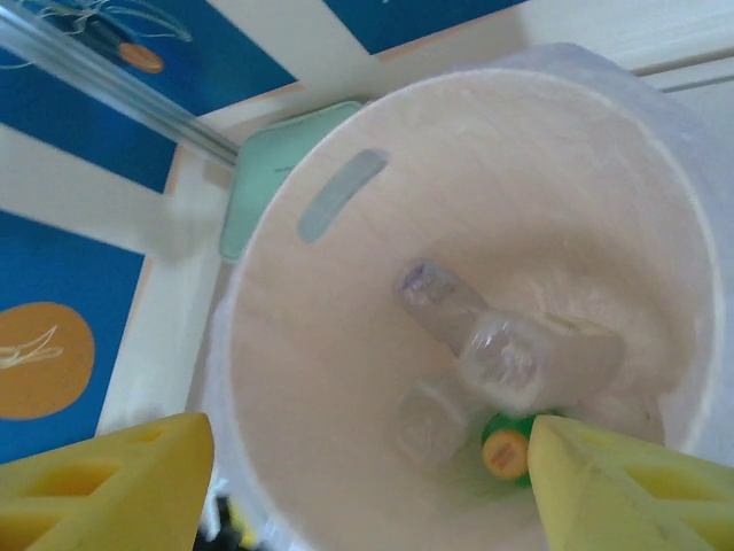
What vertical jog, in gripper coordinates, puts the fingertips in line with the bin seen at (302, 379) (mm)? down by 141 mm
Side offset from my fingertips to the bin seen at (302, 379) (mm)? left by 48 mm
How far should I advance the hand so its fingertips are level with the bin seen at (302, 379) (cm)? roughly 18.8 cm
